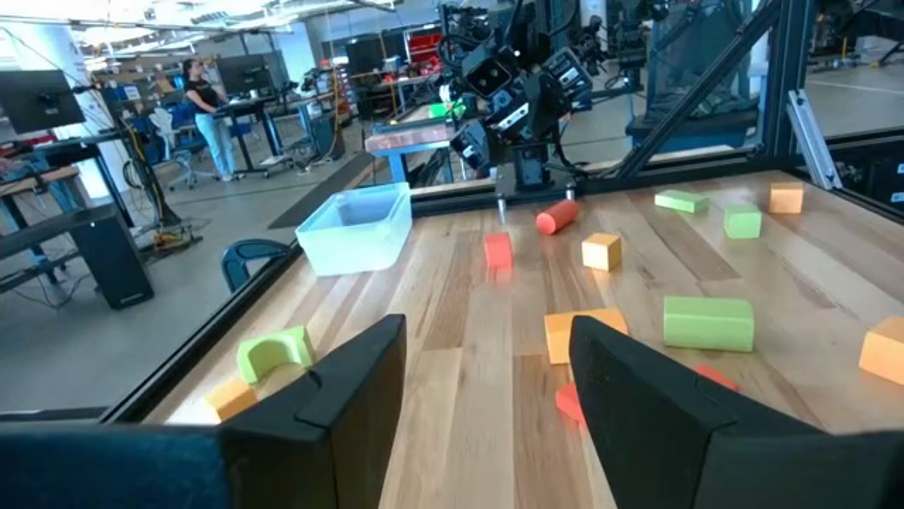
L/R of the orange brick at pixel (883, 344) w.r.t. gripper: right
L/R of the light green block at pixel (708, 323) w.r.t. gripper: right
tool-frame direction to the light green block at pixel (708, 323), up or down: down
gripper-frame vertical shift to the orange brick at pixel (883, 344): down by 94 mm
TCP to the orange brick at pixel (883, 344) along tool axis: 157 mm
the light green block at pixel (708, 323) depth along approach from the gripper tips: 206 mm
